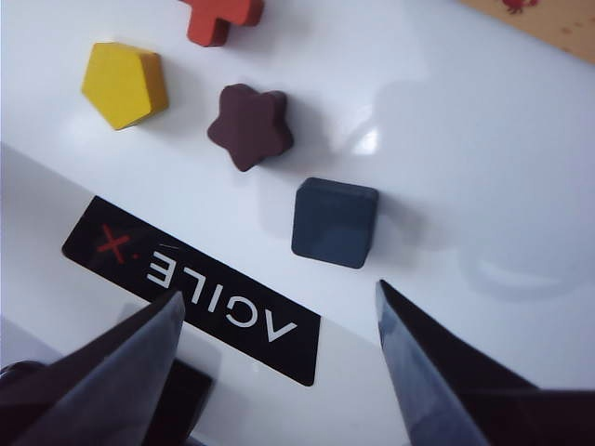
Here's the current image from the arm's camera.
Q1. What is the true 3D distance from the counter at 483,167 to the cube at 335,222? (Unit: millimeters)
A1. 57mm.

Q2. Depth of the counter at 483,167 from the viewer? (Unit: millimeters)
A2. 151mm.

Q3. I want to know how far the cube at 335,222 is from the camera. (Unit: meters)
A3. 0.162m.

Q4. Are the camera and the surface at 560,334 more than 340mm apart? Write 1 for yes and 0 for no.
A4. 0

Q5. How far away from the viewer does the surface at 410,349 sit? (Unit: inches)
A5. 3.9in.

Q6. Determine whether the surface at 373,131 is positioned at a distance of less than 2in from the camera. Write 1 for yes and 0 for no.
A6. 0

